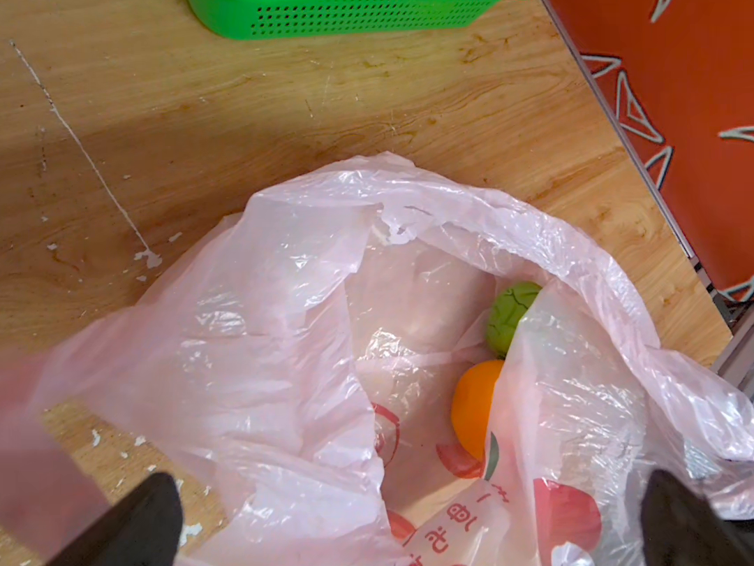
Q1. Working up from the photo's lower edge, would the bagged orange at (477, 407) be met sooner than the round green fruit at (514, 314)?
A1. Yes

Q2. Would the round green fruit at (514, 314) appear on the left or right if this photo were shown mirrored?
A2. Left

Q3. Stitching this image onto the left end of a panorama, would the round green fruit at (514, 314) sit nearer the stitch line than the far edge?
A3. Yes

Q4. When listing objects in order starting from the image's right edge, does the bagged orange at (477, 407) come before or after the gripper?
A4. Before

